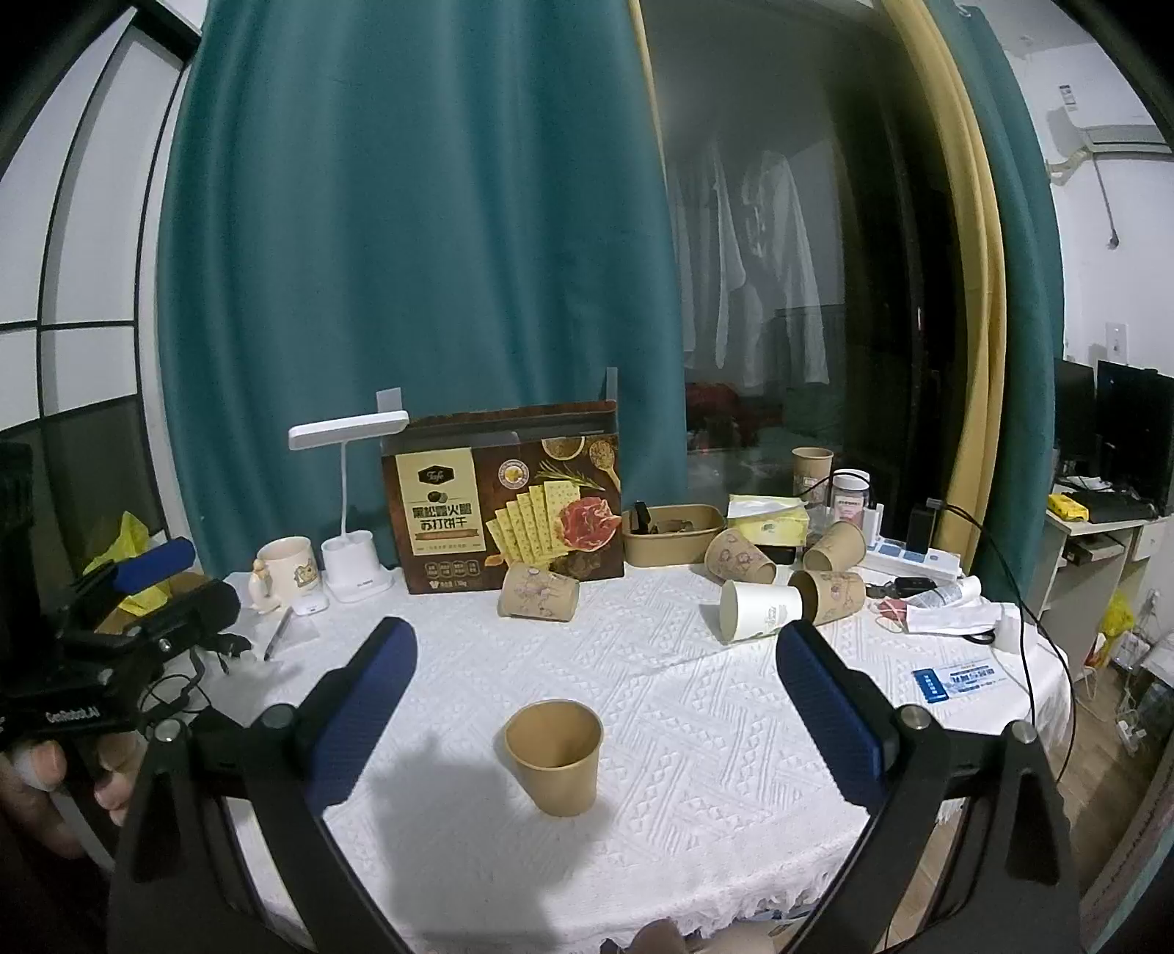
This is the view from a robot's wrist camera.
In terms of distance from the viewer, the printed cup near (x=538, y=593) is, compared with the plain brown paper cup near (x=555, y=756), farther.
the on-screen vertical direction for getting the plain brown paper cup near (x=555, y=756) to the printed cup near (x=538, y=593) is up
Pushing the cracker box near (x=507, y=500) to the plain brown paper cup near (x=555, y=756) moves it, in depth from the camera, closer
The vertical direction in the picture that takes the plain brown paper cup near (x=555, y=756) to the cracker box near (x=507, y=500) is up.
